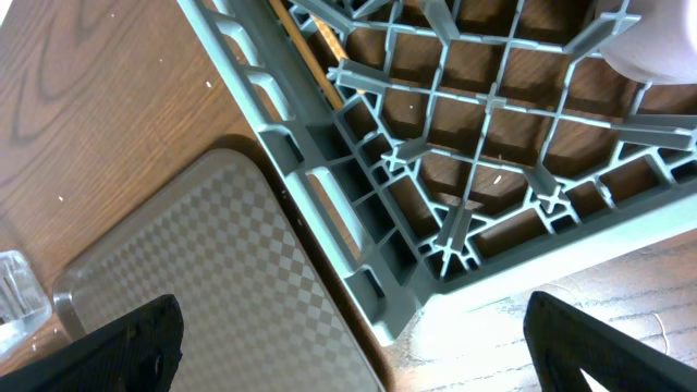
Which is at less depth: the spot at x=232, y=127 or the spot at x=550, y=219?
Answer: spot at x=550, y=219
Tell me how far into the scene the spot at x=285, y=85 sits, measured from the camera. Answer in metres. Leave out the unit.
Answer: 0.237
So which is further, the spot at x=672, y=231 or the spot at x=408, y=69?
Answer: spot at x=408, y=69
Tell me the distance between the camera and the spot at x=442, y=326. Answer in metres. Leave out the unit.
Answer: 0.291
